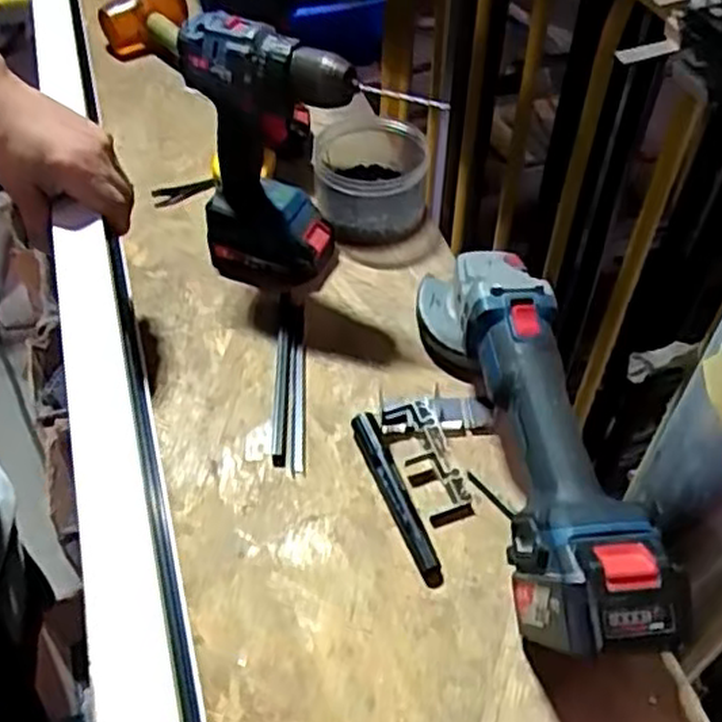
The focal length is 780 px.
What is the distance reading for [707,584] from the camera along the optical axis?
1.645ft

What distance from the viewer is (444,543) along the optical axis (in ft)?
1.87

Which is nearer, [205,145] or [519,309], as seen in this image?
[519,309]

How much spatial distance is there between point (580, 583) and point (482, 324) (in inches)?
8.95

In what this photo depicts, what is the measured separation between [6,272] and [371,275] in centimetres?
170.1

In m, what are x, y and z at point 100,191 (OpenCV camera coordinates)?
(-0.199, -0.130, 0.599)

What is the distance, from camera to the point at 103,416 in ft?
1.57

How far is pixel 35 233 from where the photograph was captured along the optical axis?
601 millimetres

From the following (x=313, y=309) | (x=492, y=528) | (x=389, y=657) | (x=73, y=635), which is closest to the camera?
(x=389, y=657)

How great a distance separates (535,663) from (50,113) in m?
0.54

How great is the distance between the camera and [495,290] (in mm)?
596

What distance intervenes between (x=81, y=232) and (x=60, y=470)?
0.63 metres

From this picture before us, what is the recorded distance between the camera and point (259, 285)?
76.6 cm

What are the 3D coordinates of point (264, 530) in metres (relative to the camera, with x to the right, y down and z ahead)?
(-0.072, 0.126, 0.581)

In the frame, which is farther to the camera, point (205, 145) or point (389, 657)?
point (205, 145)

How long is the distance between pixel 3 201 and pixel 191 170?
1.14 metres

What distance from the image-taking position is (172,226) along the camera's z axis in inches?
32.41

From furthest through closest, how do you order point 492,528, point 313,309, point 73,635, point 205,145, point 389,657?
point 73,635 > point 205,145 > point 313,309 > point 492,528 > point 389,657

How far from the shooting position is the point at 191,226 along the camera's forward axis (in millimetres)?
823

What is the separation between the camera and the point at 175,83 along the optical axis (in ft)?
3.33

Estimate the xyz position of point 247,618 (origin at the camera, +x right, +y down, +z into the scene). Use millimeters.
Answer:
(-79, 178, 538)

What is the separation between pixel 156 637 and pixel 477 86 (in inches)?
45.19

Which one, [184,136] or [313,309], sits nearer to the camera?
[313,309]
